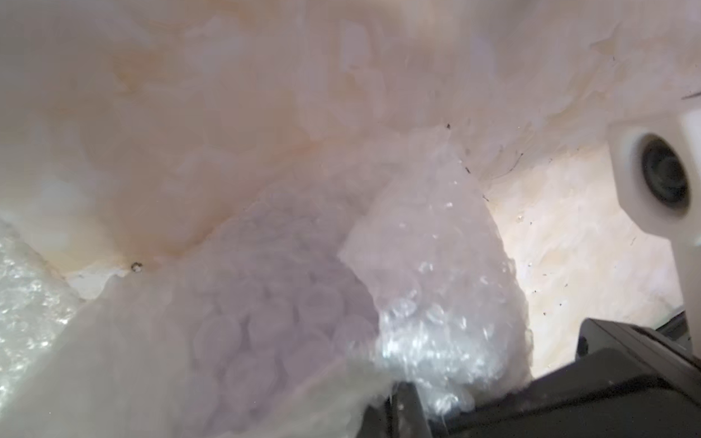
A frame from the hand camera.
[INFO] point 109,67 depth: 0.12 m
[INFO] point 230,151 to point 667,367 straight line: 0.15 m
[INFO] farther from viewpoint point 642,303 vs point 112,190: Point 642,303
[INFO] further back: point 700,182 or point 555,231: Point 555,231
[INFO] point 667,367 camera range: 0.10 m
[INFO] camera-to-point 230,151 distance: 0.14 m
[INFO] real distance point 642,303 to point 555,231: 0.19 m
